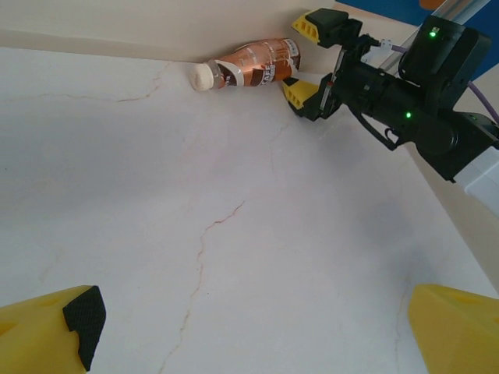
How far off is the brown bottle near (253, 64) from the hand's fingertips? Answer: approximately 373 millimetres
